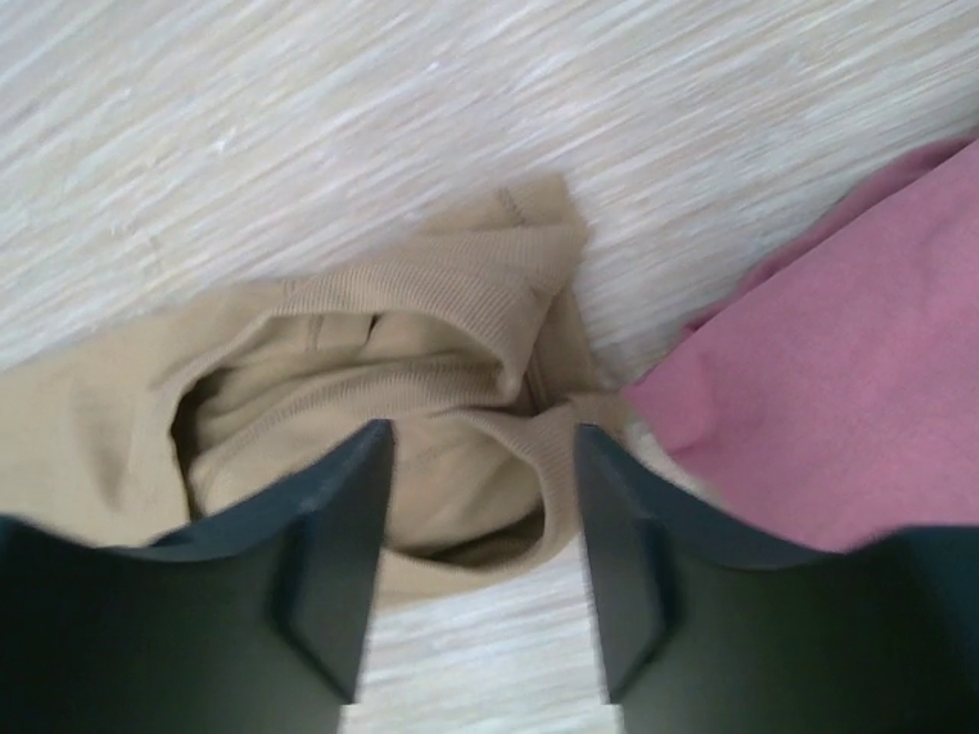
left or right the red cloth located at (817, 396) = right
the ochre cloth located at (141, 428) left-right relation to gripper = left
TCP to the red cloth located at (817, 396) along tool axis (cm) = 0.8
